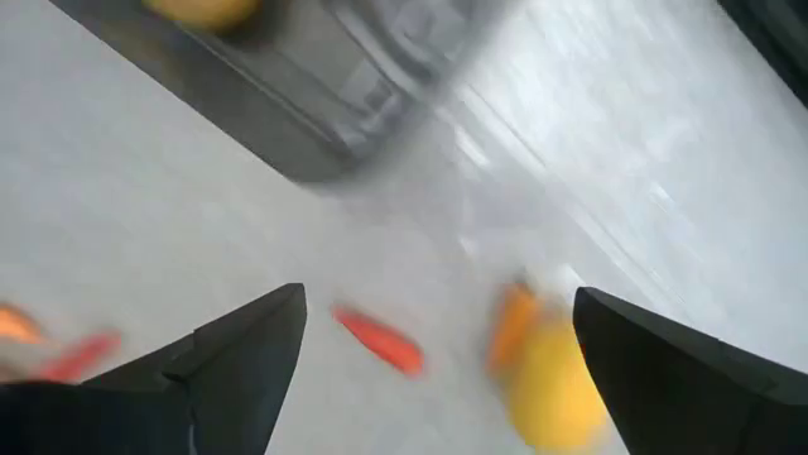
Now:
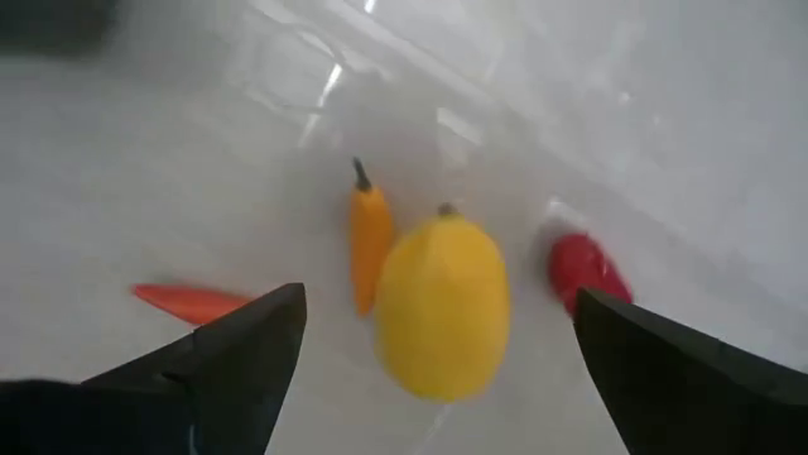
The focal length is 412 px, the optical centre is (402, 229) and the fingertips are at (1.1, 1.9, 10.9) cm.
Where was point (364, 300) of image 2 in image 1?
[494, 362]
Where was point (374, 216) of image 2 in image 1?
[525, 310]
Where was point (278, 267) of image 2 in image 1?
[440, 326]
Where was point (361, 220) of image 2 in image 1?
[515, 310]
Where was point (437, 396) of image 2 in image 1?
[549, 451]
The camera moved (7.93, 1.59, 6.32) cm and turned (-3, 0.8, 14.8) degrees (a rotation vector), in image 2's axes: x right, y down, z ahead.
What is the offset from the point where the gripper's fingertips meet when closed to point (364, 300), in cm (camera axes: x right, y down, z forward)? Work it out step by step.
Match in image 1: (494, 362)
Lens distortion: small
With the camera's turn undone = (494, 362) rotated by (3, -0.8, -14.8) degrees = (514, 312)
Shift in x = 514 - 364 = 150 px
Pixels from centre = 514 - 402 = 112 px
Depth = (focal length · move right - pixels from centre · move ahead) / shift = (412 · 7.93 - 112 · 6.32) / 150 = (3267.16 - 707.84) / 150 = 2559.32 / 150 = 17.1 cm
Right of the camera = (x - centre x) · depth / focal length = (364 - 402) · 17.1 / 412 = -1.6 cm
Down from the camera = (y - centre y) · depth / focal length = (300 - 229) · 17.1 / 412 = 2.9 cm
From the fingertips = (right, down, depth) - fingertips = (-1.6, 2.9, 17.1) - (1.1, 1.9, 10.9) = (-2.7, 1.0, 6.2) cm
Would the fingertips close on that exact spot? no
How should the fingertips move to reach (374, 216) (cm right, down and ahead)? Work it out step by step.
Match in image 1: (525, 310)
Lens distortion: small
With the camera's turn undone = (525, 310) rotated by (3, -0.8, -14.8) degrees = (532, 255)
Shift in x = 532 - 374 = 158 px
Pixels from centre = 532 - 402 = 130 px
Depth = (focal length · move right - pixels from centre · move ahead) / shift = (412 · 7.93 - 130 · 6.32) / 158 = (3267.16 - 821.6) / 158 = 2445.56 / 158 = 15.5 cm
Right of the camera = (x - centre x) · depth / focal length = (374 - 402) · 15.5 / 412 = -1.1 cm
Down from the camera = (y - centre y) · depth / focal length = (216 - 229) · 15.5 / 412 = -0.5 cm
From the fingertips = (right, down, depth) - fingertips = (-1.1, -0.5, 15.5) - (1.1, 1.9, 10.9) = (-2.2, -2.4, 4.6) cm
Would the fingertips close on that exact spot? no
